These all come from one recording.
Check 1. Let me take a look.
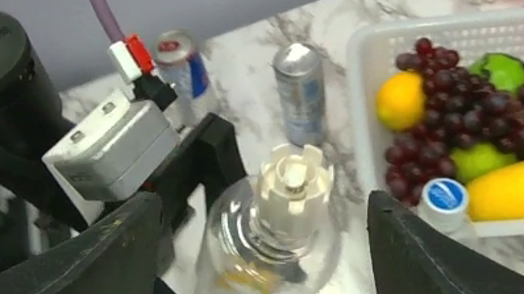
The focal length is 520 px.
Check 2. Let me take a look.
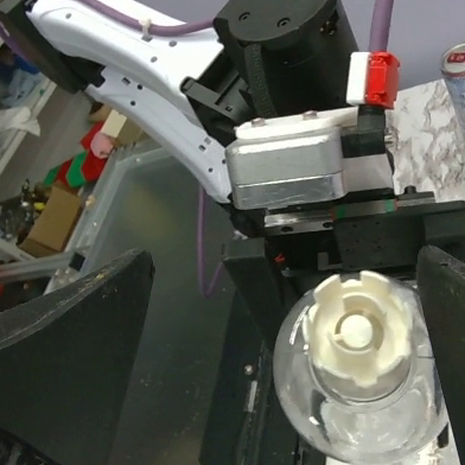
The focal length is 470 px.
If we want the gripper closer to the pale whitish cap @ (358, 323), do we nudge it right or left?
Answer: right
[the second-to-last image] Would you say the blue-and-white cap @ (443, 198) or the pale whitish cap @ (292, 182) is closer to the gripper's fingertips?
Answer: pale whitish cap
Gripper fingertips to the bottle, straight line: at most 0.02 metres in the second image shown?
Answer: No
